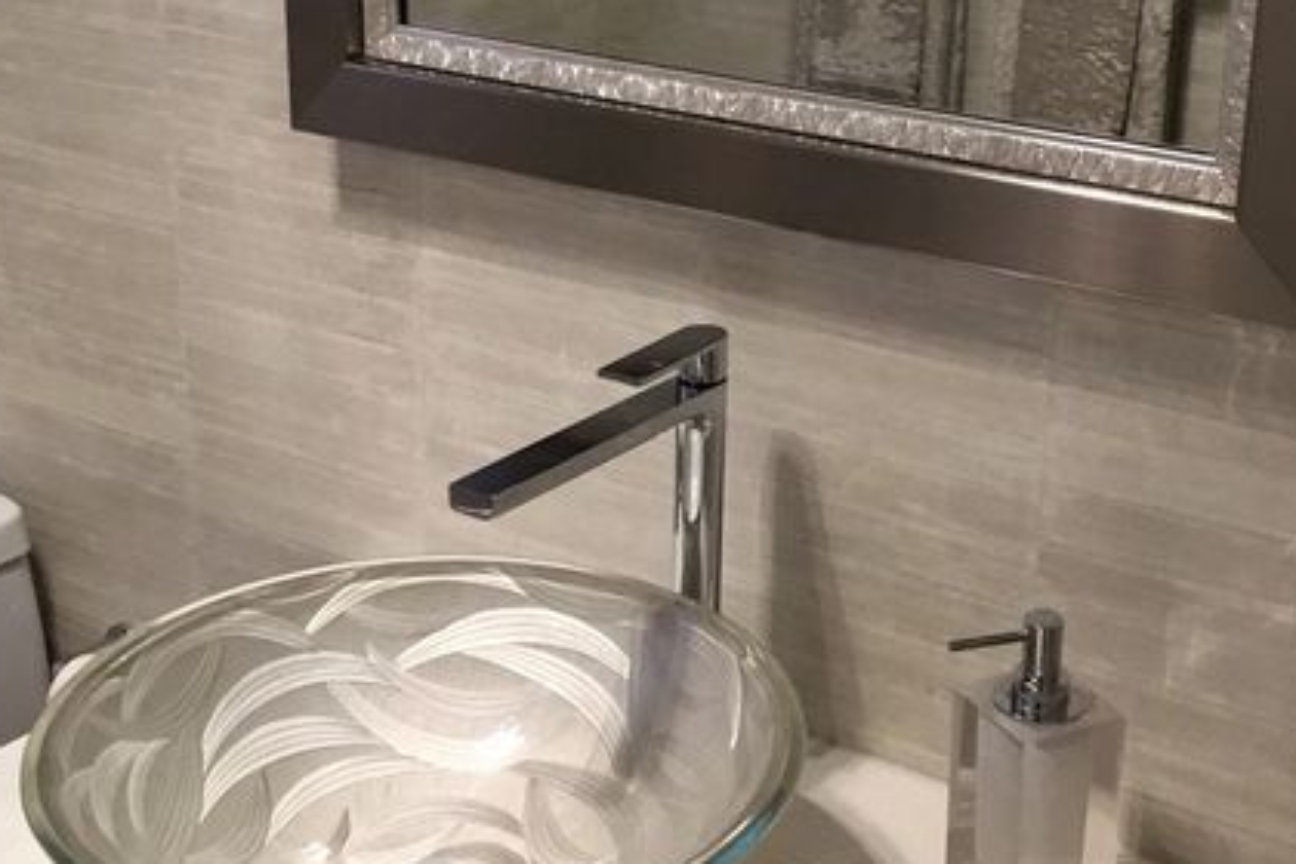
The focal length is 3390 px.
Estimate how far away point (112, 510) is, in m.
2.283
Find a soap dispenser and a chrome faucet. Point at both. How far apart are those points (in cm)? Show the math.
Soap dispenser: at (1035, 794), depth ≈ 173.5 cm
Chrome faucet: at (624, 427), depth ≈ 180.2 cm
Offset across the image ≈ 28.2 cm
Depth offset = 180.2 - 173.5 = 6.7 cm
Straight-line distance = sqrt(offset across the image^2 + depth offset^2) = sqrt(28.2^2 + 6.7^2) = 29.0 cm
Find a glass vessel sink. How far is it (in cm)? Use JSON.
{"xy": [411, 782], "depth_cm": 187.8}
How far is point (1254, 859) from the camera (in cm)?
180.9
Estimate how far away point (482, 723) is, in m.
1.903
